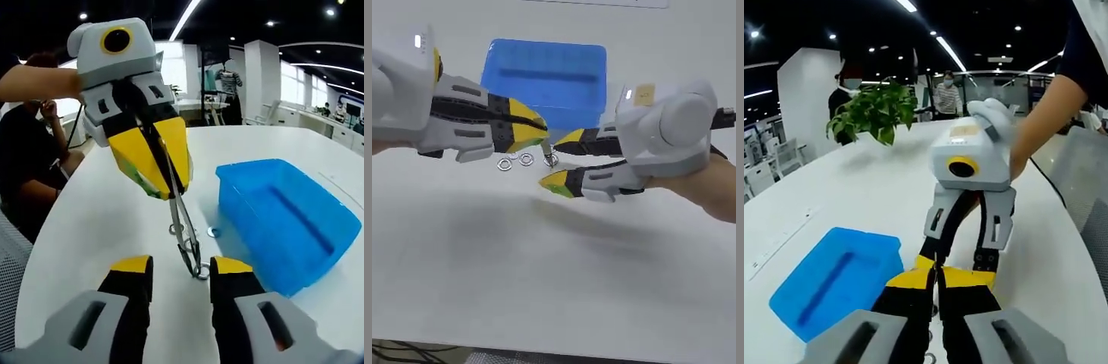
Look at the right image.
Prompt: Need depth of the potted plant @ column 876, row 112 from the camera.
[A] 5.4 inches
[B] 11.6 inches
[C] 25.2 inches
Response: C

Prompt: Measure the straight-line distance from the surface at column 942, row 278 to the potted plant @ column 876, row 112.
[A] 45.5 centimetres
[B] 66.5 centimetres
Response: B

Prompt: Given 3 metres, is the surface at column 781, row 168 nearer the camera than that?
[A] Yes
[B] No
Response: A

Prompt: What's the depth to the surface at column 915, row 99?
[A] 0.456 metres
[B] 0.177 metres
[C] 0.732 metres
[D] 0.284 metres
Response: C

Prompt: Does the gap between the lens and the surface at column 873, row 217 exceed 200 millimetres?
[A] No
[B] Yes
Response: B

